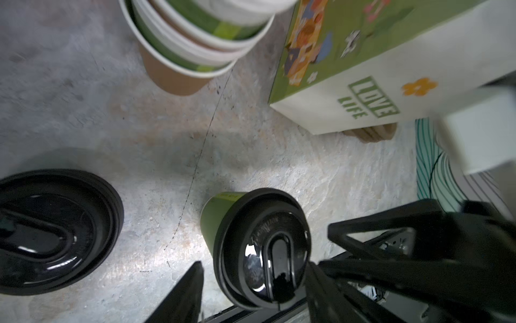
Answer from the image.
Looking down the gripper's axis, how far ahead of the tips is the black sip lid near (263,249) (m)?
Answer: about 0.029 m
